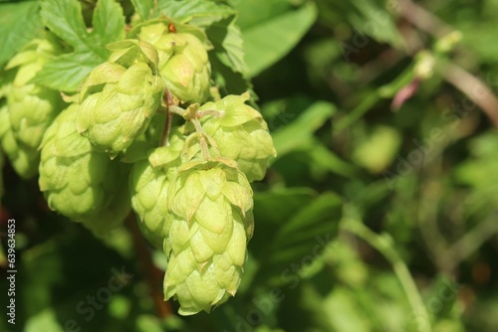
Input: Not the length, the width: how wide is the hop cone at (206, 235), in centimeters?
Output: 2
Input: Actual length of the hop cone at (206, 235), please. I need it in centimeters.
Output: 4
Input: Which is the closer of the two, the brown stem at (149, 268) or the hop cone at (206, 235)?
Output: hop cone
